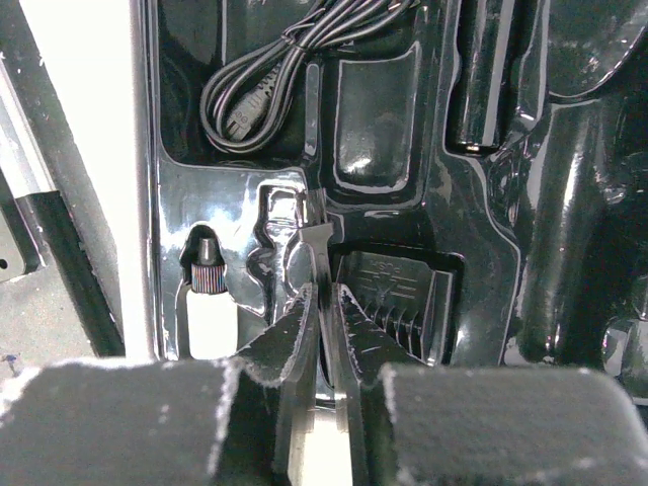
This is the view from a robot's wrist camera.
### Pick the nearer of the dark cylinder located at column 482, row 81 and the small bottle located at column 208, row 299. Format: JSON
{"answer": "dark cylinder"}

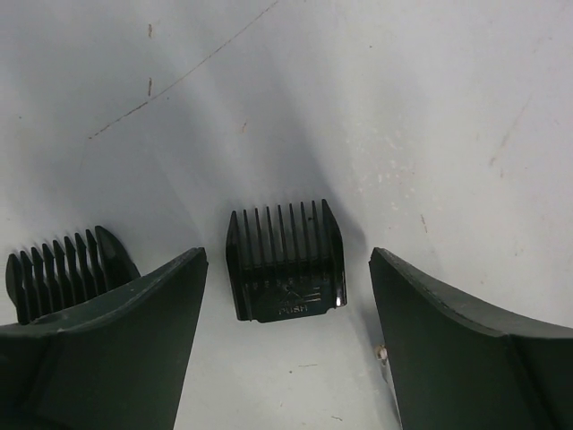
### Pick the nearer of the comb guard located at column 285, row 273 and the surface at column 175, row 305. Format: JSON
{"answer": "surface at column 175, row 305"}

